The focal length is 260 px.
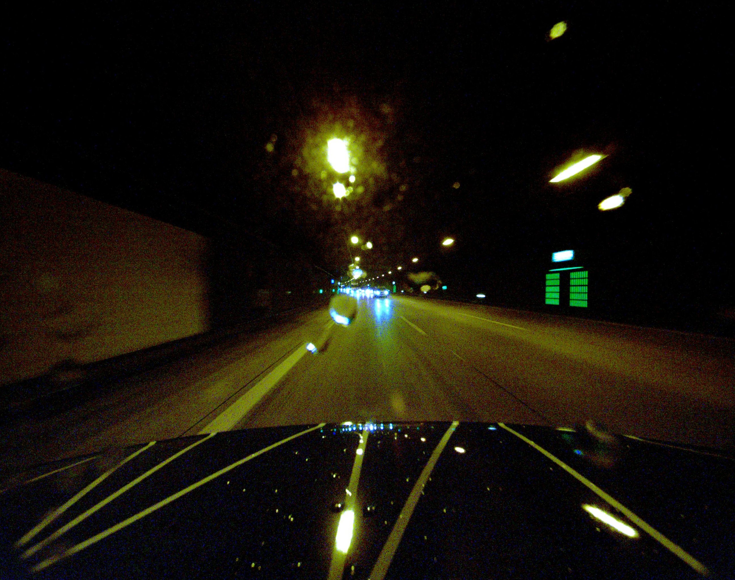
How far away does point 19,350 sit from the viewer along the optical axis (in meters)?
4.05

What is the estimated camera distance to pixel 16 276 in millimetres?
4018

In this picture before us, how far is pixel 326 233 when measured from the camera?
16.0 meters

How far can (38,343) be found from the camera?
14.0 feet

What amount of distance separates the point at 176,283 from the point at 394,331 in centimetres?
712

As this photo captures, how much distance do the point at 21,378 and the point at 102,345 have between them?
4.16 feet

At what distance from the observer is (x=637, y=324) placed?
910cm

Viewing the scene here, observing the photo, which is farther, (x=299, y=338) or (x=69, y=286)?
(x=299, y=338)

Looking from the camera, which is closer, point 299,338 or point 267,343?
point 267,343

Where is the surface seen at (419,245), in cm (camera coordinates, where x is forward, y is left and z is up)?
(2019, -395, 374)

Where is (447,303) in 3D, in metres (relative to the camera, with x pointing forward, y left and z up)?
(23.76, -7.20, -0.98)

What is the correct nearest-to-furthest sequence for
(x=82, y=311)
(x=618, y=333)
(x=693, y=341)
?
(x=82, y=311) < (x=693, y=341) < (x=618, y=333)

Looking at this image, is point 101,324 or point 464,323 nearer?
point 101,324

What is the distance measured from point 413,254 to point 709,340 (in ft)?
68.2

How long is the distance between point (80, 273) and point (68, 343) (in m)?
1.30

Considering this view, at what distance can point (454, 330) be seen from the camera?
378 inches

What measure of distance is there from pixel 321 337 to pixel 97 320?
18.7 ft

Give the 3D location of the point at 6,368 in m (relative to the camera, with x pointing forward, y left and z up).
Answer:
(3.91, 5.49, -1.15)

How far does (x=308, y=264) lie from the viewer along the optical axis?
24.5m

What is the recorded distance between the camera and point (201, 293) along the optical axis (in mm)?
8434

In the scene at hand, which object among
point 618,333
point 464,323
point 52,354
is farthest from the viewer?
point 464,323

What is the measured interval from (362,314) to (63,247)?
1334 cm

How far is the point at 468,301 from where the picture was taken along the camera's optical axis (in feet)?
78.7
